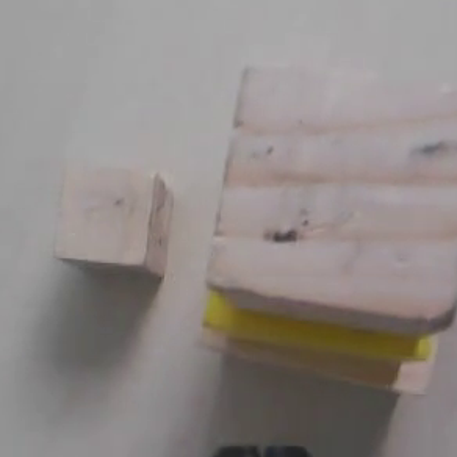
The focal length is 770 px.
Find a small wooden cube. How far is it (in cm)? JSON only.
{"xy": [115, 208], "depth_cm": 31.1}
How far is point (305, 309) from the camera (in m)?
0.157
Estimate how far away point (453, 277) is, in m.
0.151
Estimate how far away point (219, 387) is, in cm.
33.8
